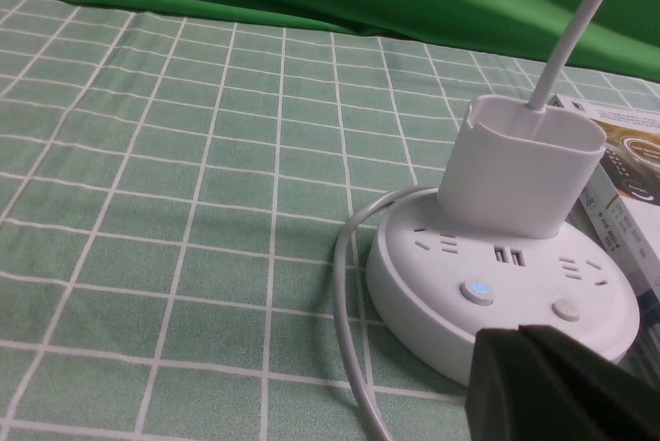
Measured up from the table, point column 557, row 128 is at eighty-four millimetres.
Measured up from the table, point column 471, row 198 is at forty-seven millimetres.
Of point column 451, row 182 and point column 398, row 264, point column 398, row 264 is lower.
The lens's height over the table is two hundred twenty-two millimetres.
